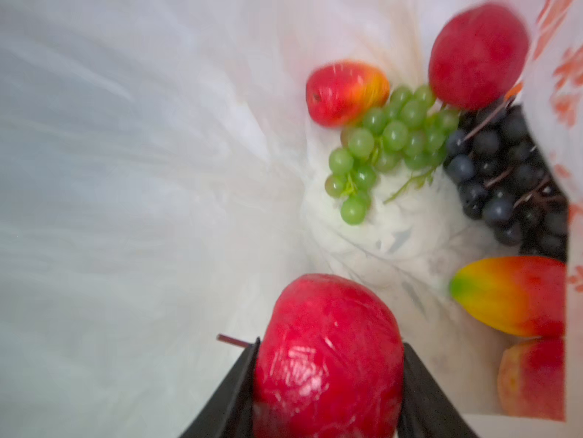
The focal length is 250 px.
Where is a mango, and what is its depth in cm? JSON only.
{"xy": [344, 94], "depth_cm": 17.6}
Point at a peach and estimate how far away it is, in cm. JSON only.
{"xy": [533, 381], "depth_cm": 13.6}
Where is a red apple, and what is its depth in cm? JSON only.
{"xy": [327, 385], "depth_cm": 6.3}
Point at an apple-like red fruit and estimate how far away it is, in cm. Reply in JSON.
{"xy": [477, 53], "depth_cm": 14.8}
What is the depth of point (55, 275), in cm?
17.0
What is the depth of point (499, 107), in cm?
16.6
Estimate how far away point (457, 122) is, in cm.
19.2
